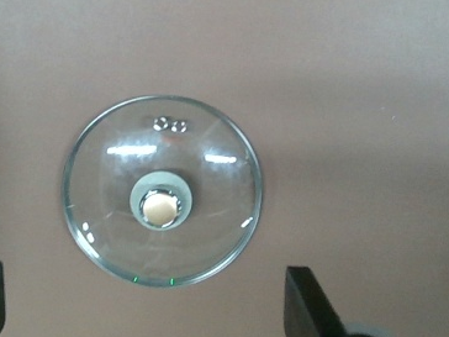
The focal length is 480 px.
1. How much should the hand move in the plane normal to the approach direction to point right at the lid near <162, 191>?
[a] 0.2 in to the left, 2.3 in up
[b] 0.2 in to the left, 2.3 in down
b
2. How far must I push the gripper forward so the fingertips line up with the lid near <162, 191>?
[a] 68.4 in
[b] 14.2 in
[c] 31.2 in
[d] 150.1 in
b
